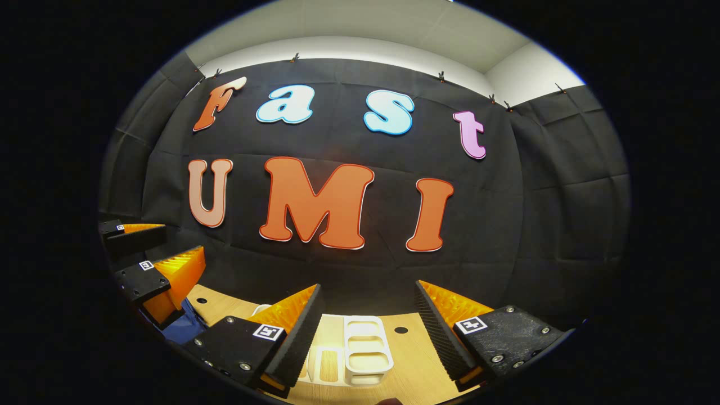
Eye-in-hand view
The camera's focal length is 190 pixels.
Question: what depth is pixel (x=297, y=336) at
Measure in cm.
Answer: It's roughly 7 centimetres from the lens.

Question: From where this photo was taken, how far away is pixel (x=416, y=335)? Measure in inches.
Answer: Maybe 20 inches.

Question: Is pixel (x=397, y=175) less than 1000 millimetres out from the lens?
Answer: yes

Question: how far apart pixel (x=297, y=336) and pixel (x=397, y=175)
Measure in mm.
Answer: 595 millimetres

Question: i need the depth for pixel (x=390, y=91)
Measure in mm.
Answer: Close to 593 millimetres.

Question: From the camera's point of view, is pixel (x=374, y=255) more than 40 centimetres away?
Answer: yes

